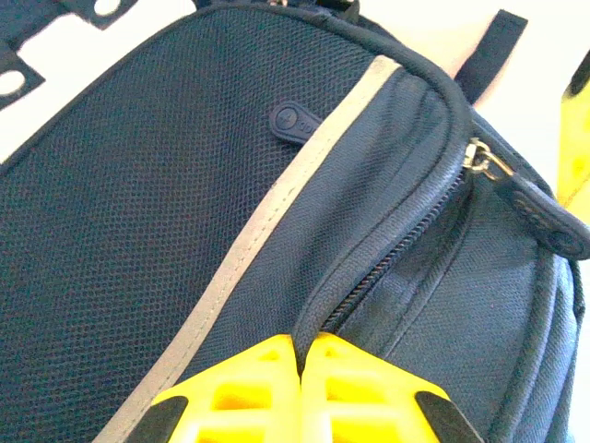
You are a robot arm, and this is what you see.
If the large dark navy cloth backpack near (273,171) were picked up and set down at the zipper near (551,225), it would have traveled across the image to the right.
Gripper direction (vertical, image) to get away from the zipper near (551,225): down.
